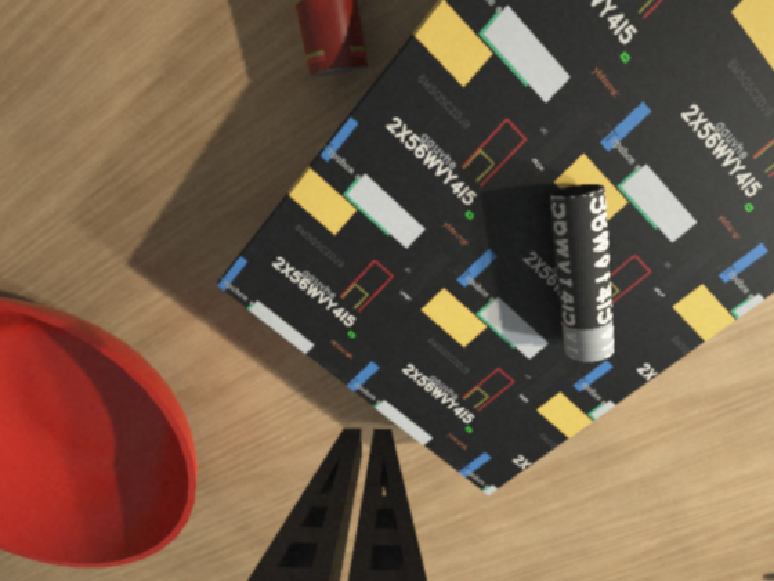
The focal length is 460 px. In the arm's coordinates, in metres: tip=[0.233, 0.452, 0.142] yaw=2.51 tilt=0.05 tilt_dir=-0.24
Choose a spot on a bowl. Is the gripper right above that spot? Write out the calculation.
Bowl: pixel (75, 441)
Going straight down, the gripper lands at: (398, 313)
Offset right in the picture ≈ -0.157 m
Offset up in the picture ≈ -0.087 m
Picture right, in the arm's axes = (cos(yaw), sin(yaw)) = (cos(2.51), sin(2.51)) = (-0.807, 0.590)
Picture up, in the arm's axes = (-sin(yaw), cos(yaw)) = (-0.590, -0.807)
Move = offset right · picture right + offset up · picture up = -0.157 · (-0.807, 0.590) + (-0.087) · (-0.590, -0.807) = (0.178, -0.022) m
Goal = tip + move = (0.233, 0.452) + (0.178, -0.022) = (0.411, 0.430) m
Length of the move = √(0.178² + (-0.022)²) = 0.179 m
Lined up (within 0.02 m)? 0.179 ≥ 0.02, so no
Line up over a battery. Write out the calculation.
Battery: pixel (583, 270)
Going straight down, the gripper lands at: (398, 313)
Offset right in the picture ≈ 0.052 m
Offset up in the picture ≈ 0.022 m
Picture right, in the arm's axes = (cos(yaw), sin(yaw)) = (cos(2.51), sin(2.51)) = (-0.807, 0.590)
Picture up, in the arm's axes = (-sin(yaw), cos(yaw)) = (-0.590, -0.807)
Move = offset right · picture right + offset up · picture up = 0.052 · (-0.807, 0.590) + 0.022 · (-0.590, -0.807) = (-0.055, 0.013) m
Goal = tip + move = (0.233, 0.452) + (-0.055, 0.013) = (0.178, 0.465) m
Length of the move = √((-0.055)² + 0.013²) = 0.057 m
Lined up already (within 0.02 m)? 0.057 ≥ 0.02, so no
